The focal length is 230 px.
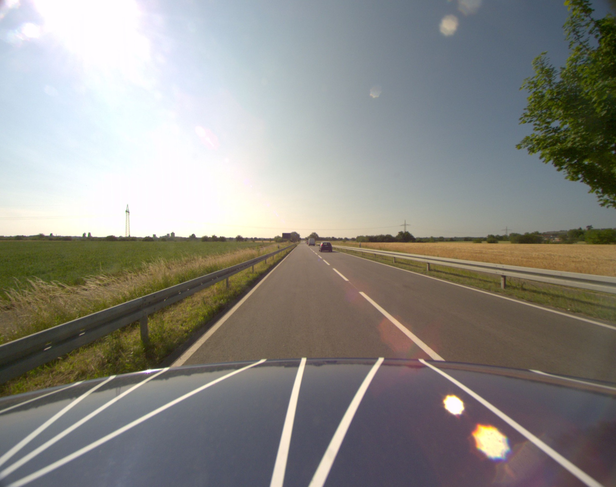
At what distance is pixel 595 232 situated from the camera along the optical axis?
8064 cm

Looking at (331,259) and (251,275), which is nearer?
(251,275)

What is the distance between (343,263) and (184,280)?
34.9 ft

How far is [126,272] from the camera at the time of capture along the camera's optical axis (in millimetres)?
13820

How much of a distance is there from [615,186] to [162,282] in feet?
39.3

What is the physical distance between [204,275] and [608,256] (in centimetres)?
3420

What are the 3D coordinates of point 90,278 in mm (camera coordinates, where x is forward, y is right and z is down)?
(11397, -10988, 1771)

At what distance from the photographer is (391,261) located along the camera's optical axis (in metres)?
16.0

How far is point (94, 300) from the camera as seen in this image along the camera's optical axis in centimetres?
484

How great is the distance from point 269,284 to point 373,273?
5292mm

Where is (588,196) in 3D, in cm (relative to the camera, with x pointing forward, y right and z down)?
(539, 650, -110)

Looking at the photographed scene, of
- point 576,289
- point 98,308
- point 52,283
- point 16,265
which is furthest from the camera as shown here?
point 16,265

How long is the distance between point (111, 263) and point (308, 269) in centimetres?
1541

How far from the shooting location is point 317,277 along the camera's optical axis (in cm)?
1068

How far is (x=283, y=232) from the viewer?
69.2 meters

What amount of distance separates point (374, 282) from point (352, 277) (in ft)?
4.16

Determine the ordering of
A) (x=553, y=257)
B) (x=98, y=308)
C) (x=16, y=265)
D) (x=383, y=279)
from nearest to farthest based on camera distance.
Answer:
1. (x=98, y=308)
2. (x=383, y=279)
3. (x=16, y=265)
4. (x=553, y=257)

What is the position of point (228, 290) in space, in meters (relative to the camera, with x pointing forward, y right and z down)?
(7.50, -2.62, 1.54)

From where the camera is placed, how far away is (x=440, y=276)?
9920 millimetres

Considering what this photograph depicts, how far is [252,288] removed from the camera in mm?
8542

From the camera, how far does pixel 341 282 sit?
9.22m

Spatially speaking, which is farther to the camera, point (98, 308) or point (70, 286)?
point (70, 286)

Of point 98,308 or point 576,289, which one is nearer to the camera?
point 98,308
